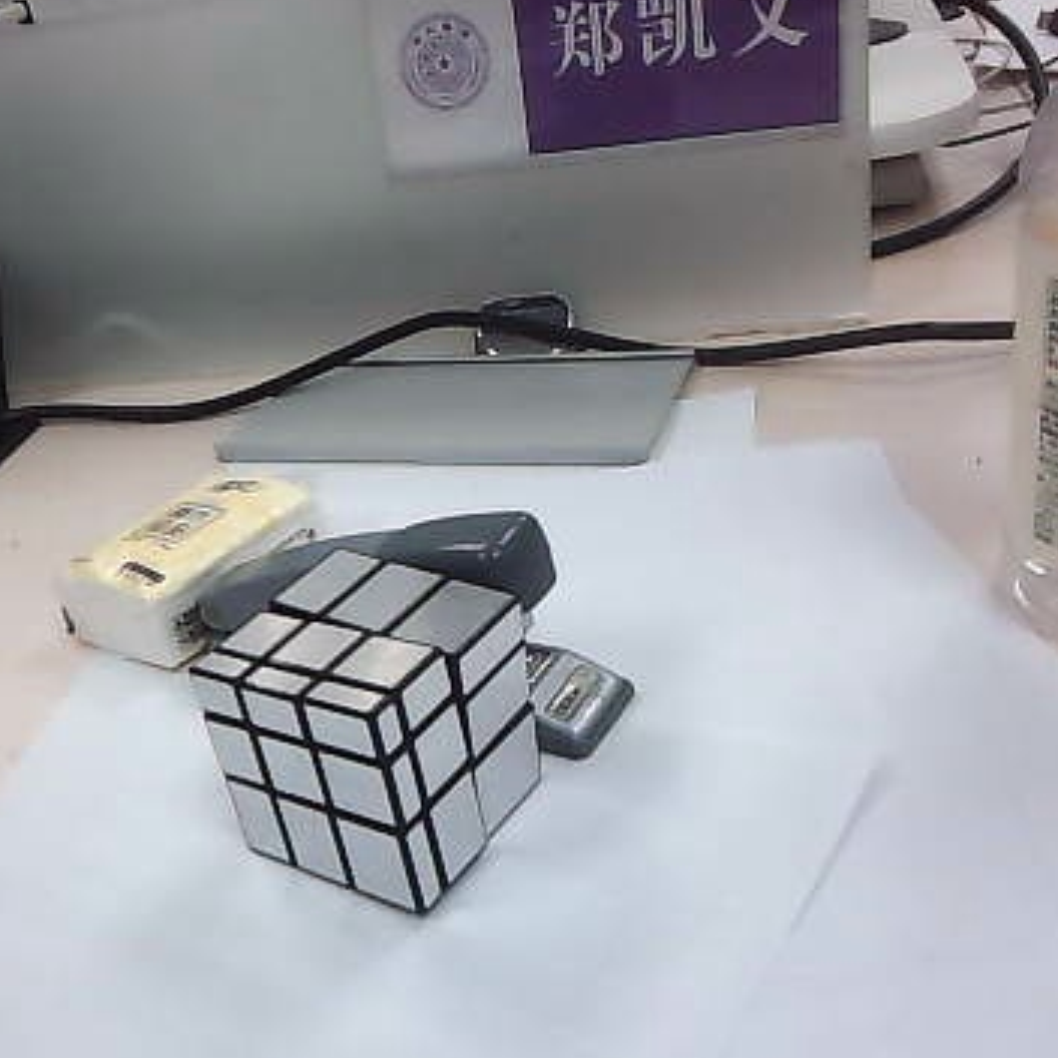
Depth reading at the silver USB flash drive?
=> 362 mm
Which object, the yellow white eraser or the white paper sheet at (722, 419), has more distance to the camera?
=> the white paper sheet
